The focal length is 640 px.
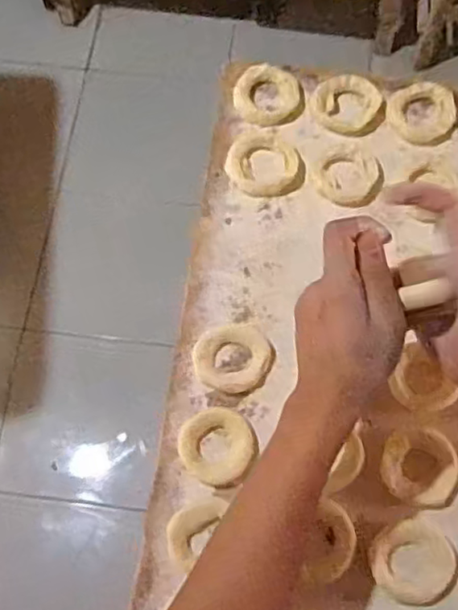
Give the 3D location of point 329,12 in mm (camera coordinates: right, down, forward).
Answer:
(282, -817, 1862)

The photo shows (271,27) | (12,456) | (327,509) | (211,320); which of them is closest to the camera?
(327,509)

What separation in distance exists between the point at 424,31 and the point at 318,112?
1285 mm

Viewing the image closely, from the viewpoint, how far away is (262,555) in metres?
0.435

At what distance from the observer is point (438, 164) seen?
0.633 meters

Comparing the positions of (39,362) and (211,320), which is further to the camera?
(39,362)

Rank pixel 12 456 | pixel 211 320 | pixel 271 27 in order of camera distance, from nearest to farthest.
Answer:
pixel 211 320, pixel 12 456, pixel 271 27

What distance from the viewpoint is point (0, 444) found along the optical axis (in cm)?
153.7

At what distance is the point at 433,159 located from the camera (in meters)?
0.632

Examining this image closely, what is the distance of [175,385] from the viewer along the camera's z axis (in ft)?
1.849

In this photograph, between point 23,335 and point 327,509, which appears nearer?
point 327,509

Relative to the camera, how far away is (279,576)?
1.436ft

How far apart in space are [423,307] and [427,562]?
0.702 feet

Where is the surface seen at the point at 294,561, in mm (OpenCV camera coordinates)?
(47, 185, 445)

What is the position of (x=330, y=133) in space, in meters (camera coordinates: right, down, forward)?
(0.101, -0.169, 0.651)

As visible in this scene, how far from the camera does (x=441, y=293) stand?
44.1cm

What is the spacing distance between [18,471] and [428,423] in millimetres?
1260

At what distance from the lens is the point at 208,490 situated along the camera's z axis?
52.7 centimetres

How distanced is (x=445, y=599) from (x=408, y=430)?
138 millimetres

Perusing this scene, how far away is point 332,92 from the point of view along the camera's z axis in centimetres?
66.5

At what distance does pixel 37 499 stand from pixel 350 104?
1.264 meters

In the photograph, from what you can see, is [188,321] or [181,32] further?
[181,32]

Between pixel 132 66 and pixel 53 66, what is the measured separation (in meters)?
0.246
